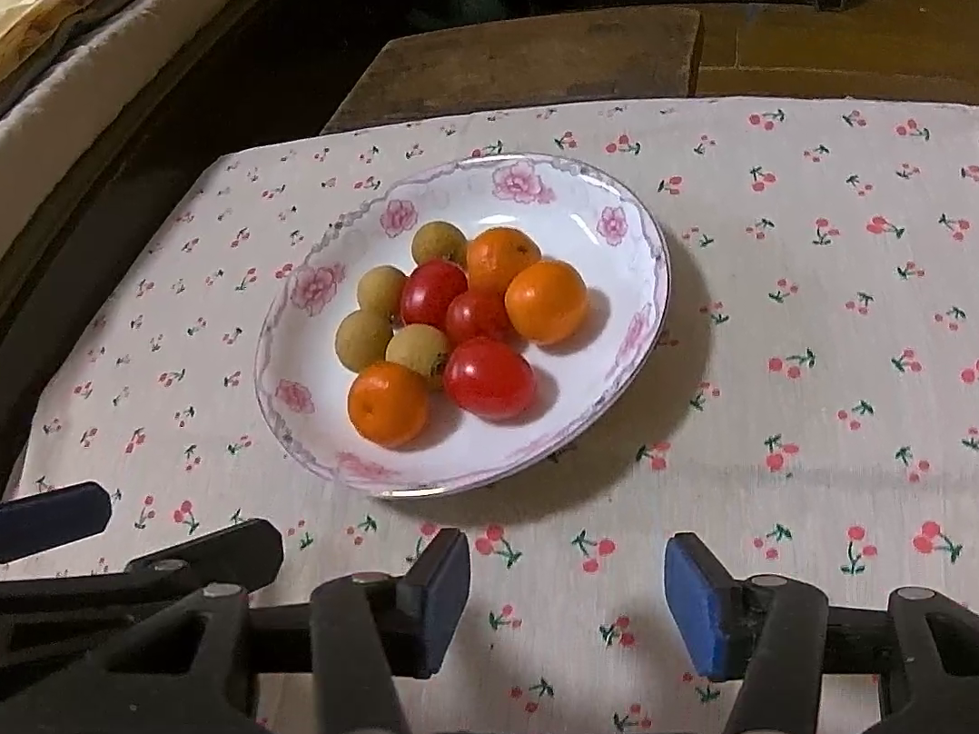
**Question:** Which is farther away in this picture, the bare wooden board near (x=606, y=51) or the white floral plate near (x=576, y=211)?
**Answer:** The bare wooden board.

**Question:** How wide does the tomato near (x=485, y=375) measure (inches)?
**Answer:** Approx. 1.5 inches.

